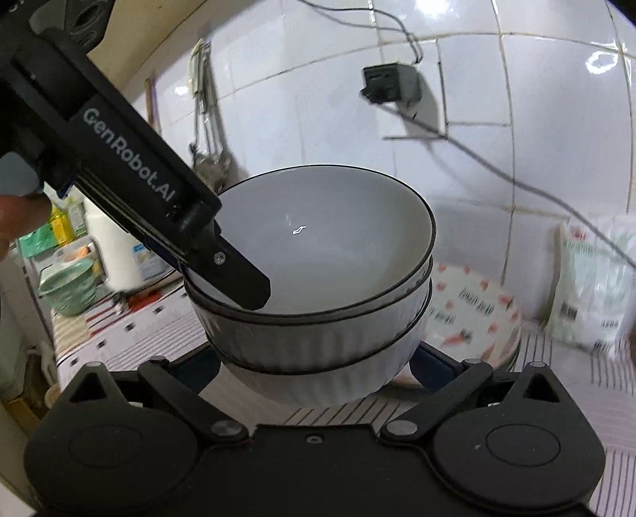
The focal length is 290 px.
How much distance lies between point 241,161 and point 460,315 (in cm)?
49.7

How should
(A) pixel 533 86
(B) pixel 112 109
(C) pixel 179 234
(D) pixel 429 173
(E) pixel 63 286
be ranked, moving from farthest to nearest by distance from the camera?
(E) pixel 63 286 > (D) pixel 429 173 > (A) pixel 533 86 > (C) pixel 179 234 > (B) pixel 112 109

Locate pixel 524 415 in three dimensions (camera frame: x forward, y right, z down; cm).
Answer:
(5.1, 4.9, 3.3)

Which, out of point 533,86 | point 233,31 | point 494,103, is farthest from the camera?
point 233,31

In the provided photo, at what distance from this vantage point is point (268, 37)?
369 mm

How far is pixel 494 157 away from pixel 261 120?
0.391 meters

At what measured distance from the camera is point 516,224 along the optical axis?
286 mm

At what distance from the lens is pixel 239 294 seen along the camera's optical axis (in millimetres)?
126

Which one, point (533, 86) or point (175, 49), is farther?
point (175, 49)

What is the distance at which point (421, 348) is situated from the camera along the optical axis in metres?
0.113

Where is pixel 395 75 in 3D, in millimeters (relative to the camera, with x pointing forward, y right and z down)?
(233, 78, -193)

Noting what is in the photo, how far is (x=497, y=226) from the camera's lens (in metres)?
0.306

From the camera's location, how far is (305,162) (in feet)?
1.514

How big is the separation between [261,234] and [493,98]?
0.943ft

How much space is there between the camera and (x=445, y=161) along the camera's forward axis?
1.031ft

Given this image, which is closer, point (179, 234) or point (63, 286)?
point (179, 234)

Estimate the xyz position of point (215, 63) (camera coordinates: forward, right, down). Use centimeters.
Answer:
(46.7, -20.4, -43.2)

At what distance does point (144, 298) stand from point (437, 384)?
1.817 ft

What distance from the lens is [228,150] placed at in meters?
0.572

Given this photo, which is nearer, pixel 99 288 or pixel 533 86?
pixel 533 86

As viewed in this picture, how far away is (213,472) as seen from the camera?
0.141 feet

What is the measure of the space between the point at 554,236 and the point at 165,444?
14.88 inches

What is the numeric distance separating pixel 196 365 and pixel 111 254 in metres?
0.491
